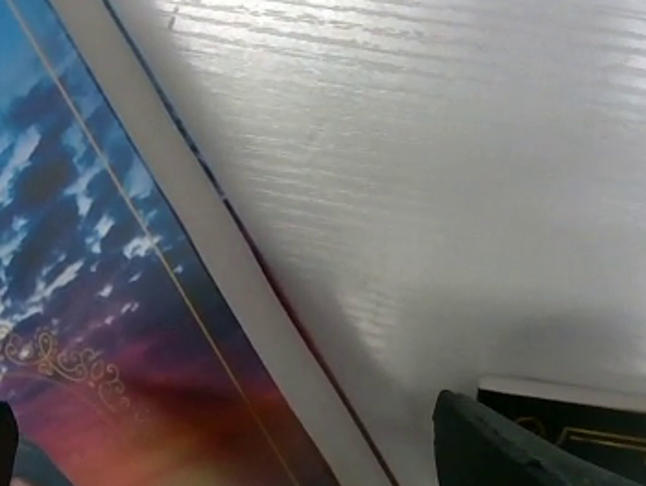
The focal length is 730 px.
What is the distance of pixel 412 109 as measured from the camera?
157 mm

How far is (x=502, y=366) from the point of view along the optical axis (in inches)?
6.38

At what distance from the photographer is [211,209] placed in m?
0.165

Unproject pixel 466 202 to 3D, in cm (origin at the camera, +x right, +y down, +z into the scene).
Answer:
(3.0, -0.8, 15.8)

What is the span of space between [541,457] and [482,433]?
0.014 meters

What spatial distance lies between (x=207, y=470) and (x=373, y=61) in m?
0.095

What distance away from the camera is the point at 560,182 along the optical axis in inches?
5.99

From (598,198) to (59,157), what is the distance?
110mm

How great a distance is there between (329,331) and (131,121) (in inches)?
2.56

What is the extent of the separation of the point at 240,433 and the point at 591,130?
9.3 cm

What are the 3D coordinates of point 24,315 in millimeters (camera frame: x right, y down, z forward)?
(-69, 17, 163)

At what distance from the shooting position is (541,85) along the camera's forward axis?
0.492 ft

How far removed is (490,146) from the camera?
6.09 inches

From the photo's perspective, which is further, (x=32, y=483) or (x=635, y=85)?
(x=32, y=483)

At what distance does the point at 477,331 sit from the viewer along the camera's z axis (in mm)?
162

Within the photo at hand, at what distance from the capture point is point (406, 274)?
164mm

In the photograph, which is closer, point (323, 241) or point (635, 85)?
point (635, 85)

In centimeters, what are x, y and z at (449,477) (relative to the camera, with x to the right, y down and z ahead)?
(2.4, 4.4, 13.7)

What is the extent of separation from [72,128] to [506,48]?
3.47 inches

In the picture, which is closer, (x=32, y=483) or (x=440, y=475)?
(x=440, y=475)

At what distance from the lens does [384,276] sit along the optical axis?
0.165 metres
